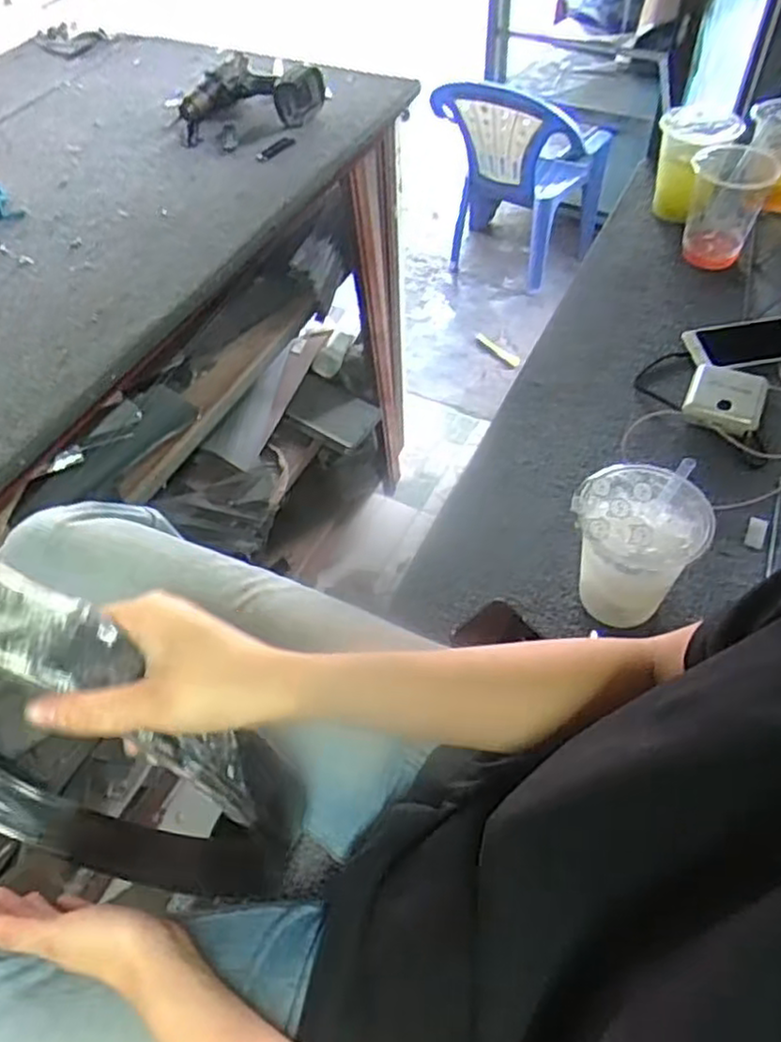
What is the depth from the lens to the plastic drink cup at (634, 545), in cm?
68.4
